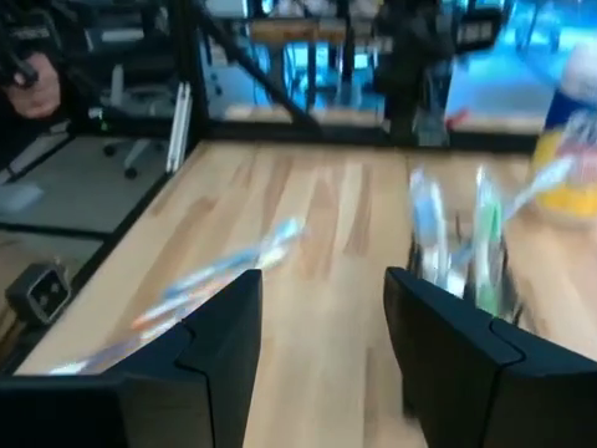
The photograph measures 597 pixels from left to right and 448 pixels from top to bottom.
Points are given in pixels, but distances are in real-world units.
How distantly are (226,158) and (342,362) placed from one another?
0.438 metres

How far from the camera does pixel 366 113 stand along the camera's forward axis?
0.809 meters

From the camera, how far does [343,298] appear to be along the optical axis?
44.0cm

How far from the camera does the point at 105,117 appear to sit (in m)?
0.796

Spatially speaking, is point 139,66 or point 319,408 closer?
point 319,408

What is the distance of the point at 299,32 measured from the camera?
158.1cm

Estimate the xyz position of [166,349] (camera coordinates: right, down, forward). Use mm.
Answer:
(-21, 20, 64)

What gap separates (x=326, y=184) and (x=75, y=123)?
0.529 metres

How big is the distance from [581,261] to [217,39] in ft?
1.968

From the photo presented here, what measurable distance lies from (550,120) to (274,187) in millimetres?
378

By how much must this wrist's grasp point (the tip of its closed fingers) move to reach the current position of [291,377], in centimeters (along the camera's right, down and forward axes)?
(-1.5, 12.0, 25.5)

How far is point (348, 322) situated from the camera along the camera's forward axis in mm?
413

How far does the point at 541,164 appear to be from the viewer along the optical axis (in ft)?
1.726

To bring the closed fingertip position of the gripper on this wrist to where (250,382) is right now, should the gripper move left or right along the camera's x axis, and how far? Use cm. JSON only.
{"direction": "left", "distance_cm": 2.0}

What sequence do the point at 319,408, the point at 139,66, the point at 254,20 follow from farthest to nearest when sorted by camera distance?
1. the point at 139,66
2. the point at 254,20
3. the point at 319,408

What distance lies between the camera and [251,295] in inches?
3.47

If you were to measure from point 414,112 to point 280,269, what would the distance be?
0.376 meters

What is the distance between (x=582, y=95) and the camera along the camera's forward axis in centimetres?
45.2

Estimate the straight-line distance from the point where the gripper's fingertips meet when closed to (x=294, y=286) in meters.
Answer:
0.348

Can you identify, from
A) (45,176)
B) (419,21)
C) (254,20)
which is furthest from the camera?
(45,176)

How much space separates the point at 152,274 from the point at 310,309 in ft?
0.624

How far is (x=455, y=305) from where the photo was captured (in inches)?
3.25

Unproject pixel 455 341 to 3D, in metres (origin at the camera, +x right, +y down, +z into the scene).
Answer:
(0.027, 0.020, 0.070)

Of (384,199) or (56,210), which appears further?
(56,210)

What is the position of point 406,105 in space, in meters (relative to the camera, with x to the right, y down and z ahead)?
(0.176, -0.194, 0.664)

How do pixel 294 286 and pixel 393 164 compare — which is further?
pixel 393 164

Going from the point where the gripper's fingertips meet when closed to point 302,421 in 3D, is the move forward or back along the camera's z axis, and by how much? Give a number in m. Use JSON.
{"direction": "forward", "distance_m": 0.223}
